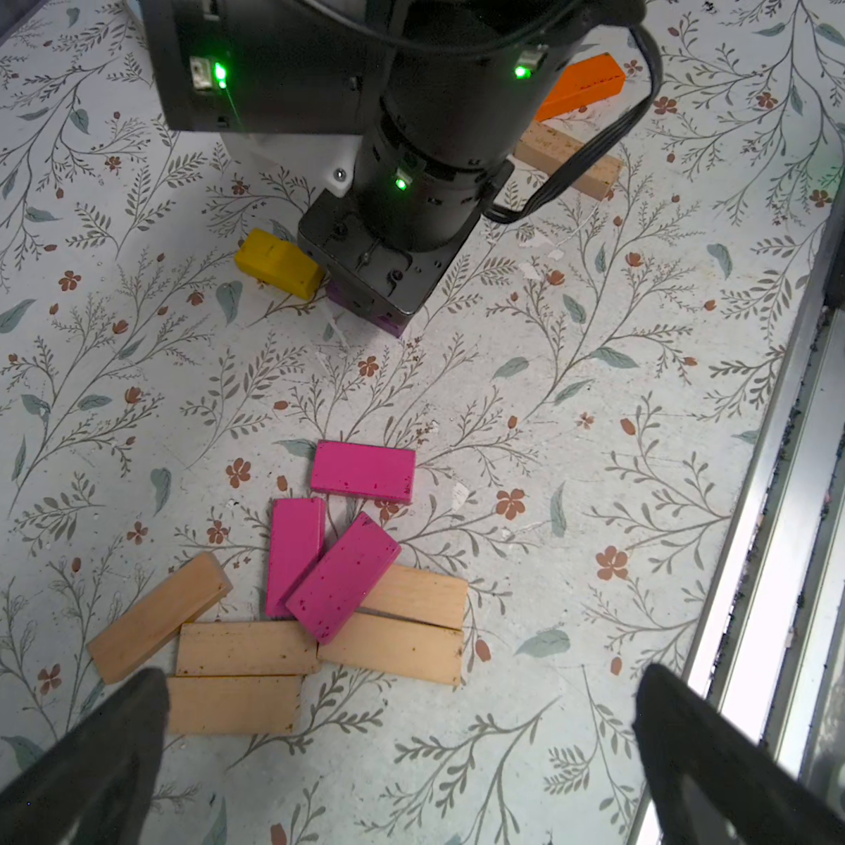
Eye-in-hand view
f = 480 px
### If this camera image were flipped horizontally twice, which side of the tan block at (x=198, y=585) would the orange block at (x=592, y=80) be on: left or right? Answer in JSON.
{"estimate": "right"}

### If a cursor moved straight across the picture from right to left, would it pass the magenta block at (x=339, y=582) before the orange block at (x=592, y=80)? Answer in JSON.
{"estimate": "no"}

### After a horizontal flip of this photo, the purple block at (x=296, y=515) would be on which side of the gripper: left or right? Answer in JSON.
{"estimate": "right"}

### To approach the magenta block at (x=339, y=582) from the side away from the tan block at (x=198, y=585), do I come in from the right or left, in the camera view? Answer in JSON.
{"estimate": "right"}

### In a right-to-left scan of the image, is the yellow block at (x=268, y=259) met after or before the midpoint? Answer in JSON.
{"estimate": "after"}

